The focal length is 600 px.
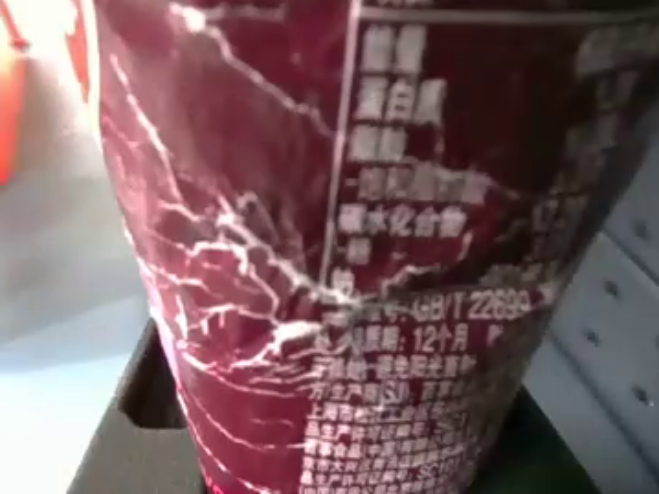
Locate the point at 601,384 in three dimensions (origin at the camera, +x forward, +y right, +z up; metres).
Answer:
(0.195, 0.083, -0.043)

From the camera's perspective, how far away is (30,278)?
284mm

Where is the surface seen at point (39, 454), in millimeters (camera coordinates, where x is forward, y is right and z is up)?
(216, -112, -80)

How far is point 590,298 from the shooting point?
19.4 centimetres

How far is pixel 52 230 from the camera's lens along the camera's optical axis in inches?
12.19

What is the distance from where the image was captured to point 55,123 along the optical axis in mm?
389

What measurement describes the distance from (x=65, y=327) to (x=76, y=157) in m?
0.141

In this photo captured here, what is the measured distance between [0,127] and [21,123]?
0.169ft

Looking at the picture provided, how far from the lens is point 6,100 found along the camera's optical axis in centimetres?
37.1

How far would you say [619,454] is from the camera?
194 millimetres

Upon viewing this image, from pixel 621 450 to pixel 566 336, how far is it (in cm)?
3.8

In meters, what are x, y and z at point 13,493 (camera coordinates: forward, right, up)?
(0.204, -0.116, -0.091)

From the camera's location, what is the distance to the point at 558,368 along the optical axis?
21.6 centimetres

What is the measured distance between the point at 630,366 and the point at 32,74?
43.8 cm

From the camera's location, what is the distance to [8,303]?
27.0 centimetres

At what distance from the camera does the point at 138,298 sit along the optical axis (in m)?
0.276
